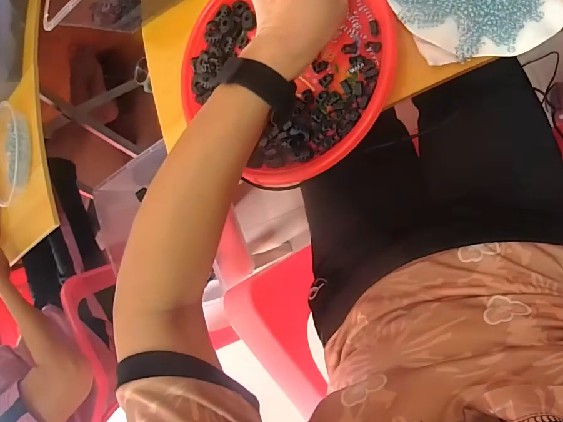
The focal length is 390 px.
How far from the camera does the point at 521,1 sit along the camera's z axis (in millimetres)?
250

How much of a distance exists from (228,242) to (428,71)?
533mm

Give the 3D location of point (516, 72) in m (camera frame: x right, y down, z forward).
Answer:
(0.265, -0.160, 0.365)

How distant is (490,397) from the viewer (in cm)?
18.4

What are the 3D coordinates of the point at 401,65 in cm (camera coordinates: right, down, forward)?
(11.2, -14.1, 34.2)

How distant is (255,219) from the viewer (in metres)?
0.980

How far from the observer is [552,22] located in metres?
0.239

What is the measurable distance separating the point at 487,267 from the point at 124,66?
4.113ft

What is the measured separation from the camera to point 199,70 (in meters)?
0.404

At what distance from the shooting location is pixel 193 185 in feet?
0.811

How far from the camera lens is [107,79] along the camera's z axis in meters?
1.164

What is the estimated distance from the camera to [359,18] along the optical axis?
1.100 feet

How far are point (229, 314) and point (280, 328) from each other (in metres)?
0.063

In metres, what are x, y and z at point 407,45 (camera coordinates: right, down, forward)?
(0.117, -0.161, 0.336)

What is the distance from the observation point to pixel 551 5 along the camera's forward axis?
0.785ft
